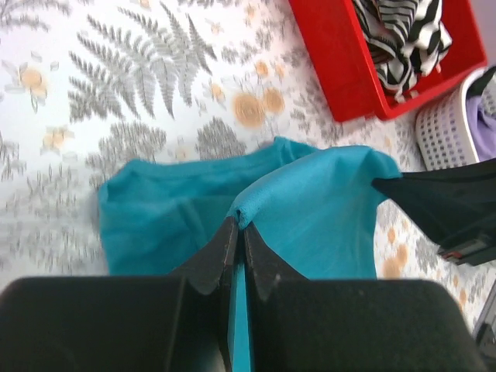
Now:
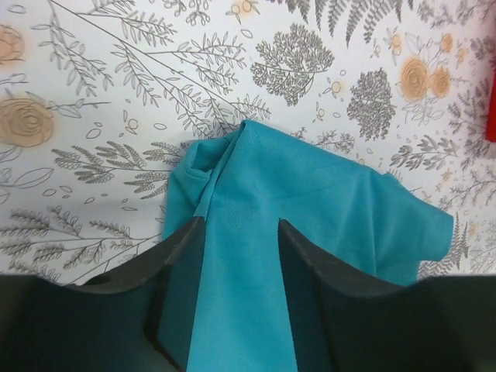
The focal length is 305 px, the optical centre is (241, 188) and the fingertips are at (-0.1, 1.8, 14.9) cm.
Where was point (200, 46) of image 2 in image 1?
[28, 191]
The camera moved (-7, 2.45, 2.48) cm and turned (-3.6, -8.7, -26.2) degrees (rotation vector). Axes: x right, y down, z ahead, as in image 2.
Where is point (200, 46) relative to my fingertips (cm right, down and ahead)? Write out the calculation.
In image 1: (28, 191)
Lens distortion: small
With the camera's turn undone = (28, 191) rotated by (3.6, 8.7, 26.2) degrees = (110, 95)
Shift in x = 110 − 200 = -90 px
Pixels from centre = 110 − 241 = -131 px
Depth = (focal length × move right − pixels from centre × move ahead) ÷ shift = (305 × (-7) − (-131) × 2.48) ÷ (-90) = (-2135 − (-324.88)) ÷ (-90) = -1810.12 ÷ (-90) = 20.1 cm
Right of the camera = (x − centre x) × depth ÷ focal length = (200 − 241) × 20.1 ÷ 305 = -2.7 cm
Down from the camera = (y − centre y) × depth ÷ focal length = (46 − 188) × 20.1 ÷ 305 = -9.4 cm
Offset = (right, down, depth) − fingertips = (-2.7, -9.4, 20.1) − (-0.1, 1.8, 14.9) = (-2.6, -11.2, 5.2) cm
Between the fingers? no
